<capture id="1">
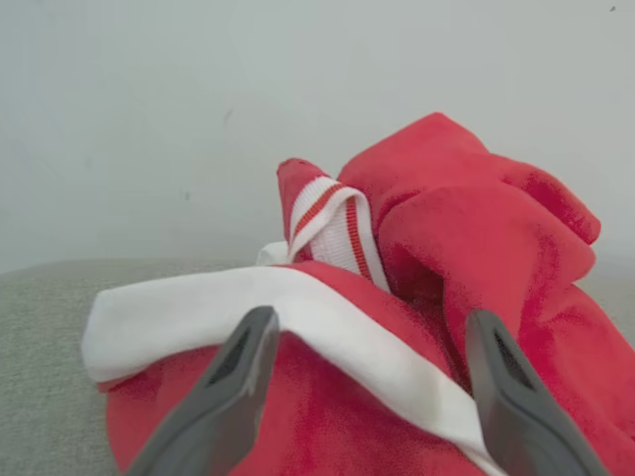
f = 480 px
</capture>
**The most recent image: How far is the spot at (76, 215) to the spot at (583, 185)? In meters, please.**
0.571 m

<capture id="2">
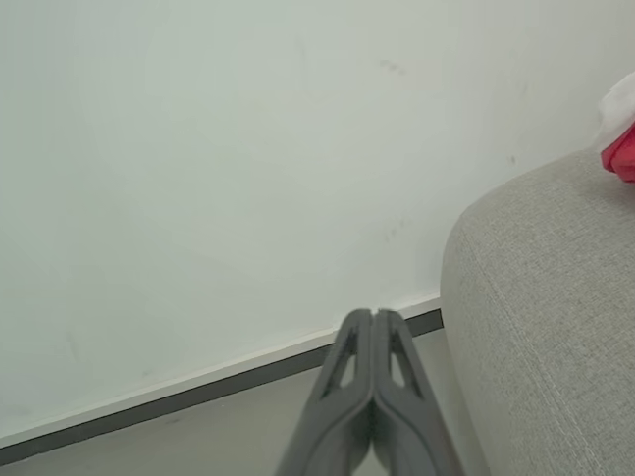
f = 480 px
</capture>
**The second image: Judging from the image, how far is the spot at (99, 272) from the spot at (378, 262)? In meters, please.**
0.428 m

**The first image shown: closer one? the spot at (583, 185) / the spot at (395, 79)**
the spot at (395, 79)

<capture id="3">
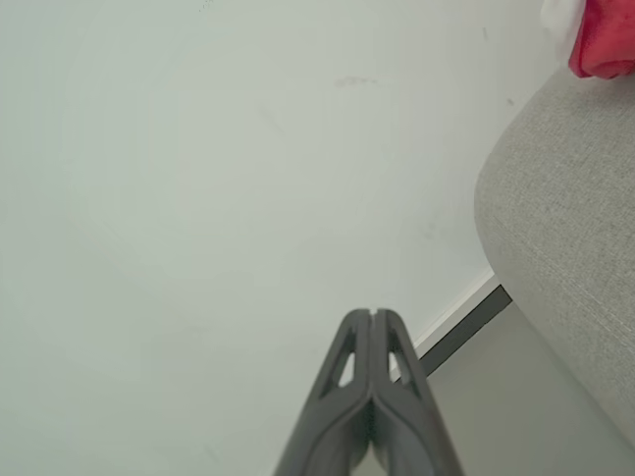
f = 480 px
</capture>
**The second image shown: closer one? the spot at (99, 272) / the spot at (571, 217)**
the spot at (571, 217)

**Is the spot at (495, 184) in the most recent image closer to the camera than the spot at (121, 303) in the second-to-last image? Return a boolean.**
true

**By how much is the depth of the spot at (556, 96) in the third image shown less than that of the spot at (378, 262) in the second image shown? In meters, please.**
0.385 m

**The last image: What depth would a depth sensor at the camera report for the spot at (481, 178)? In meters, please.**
0.442 m

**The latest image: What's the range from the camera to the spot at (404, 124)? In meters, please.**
0.656 m

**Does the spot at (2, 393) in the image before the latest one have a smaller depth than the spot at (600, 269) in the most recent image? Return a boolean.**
false

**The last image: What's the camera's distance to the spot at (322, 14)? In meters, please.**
0.606 m

